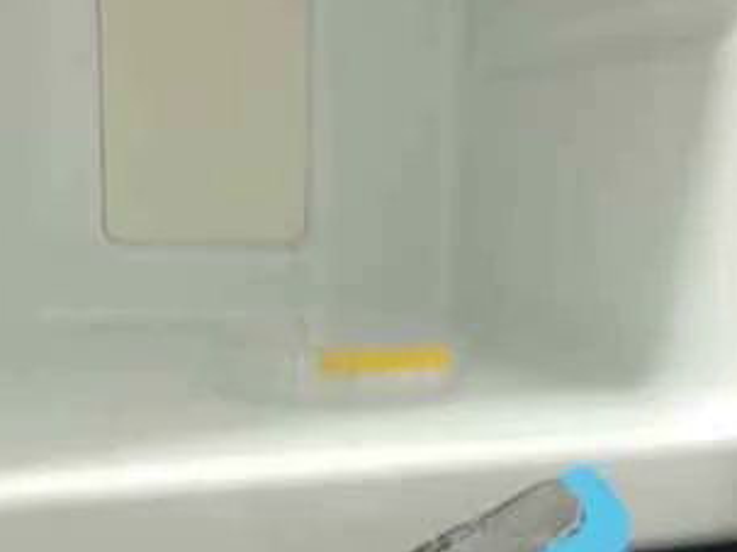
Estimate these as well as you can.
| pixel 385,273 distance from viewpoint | 0.551 metres |
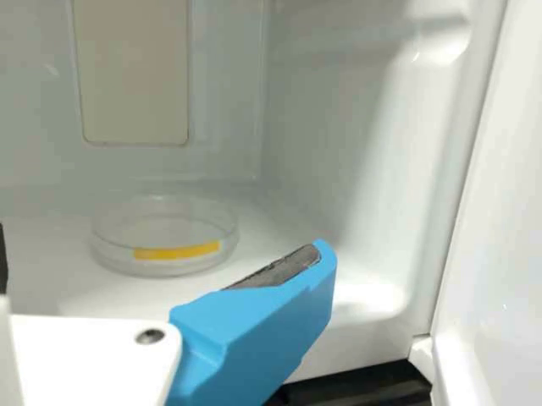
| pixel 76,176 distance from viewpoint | 0.369 metres |
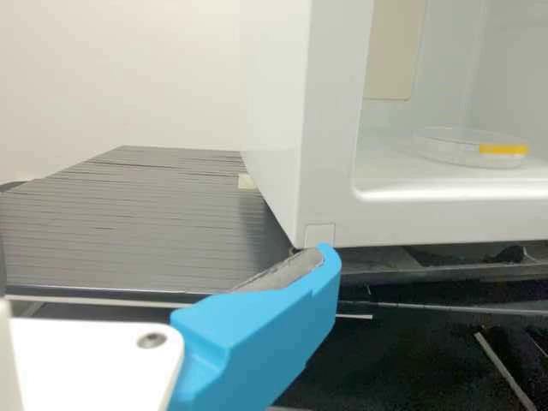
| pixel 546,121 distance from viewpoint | 0.361 metres |
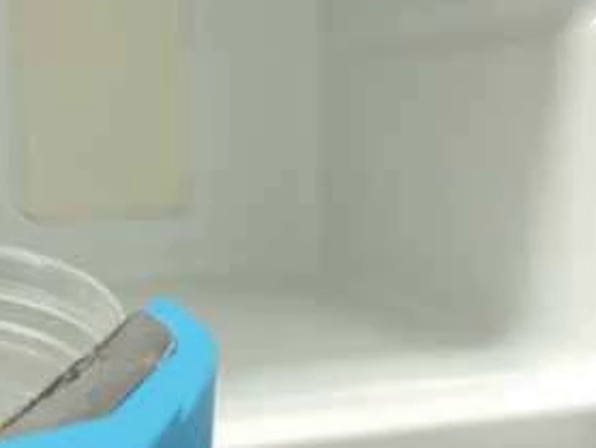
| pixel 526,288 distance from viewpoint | 0.391 metres |
